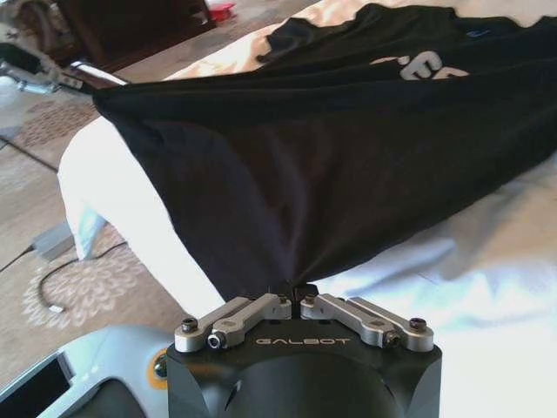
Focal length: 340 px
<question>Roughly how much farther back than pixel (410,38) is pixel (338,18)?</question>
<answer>20.0 cm</answer>
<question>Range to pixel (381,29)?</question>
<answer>60.4 cm</answer>
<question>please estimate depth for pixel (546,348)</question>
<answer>21.5 cm</answer>
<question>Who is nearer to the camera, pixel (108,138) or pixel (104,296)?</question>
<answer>pixel (108,138)</answer>
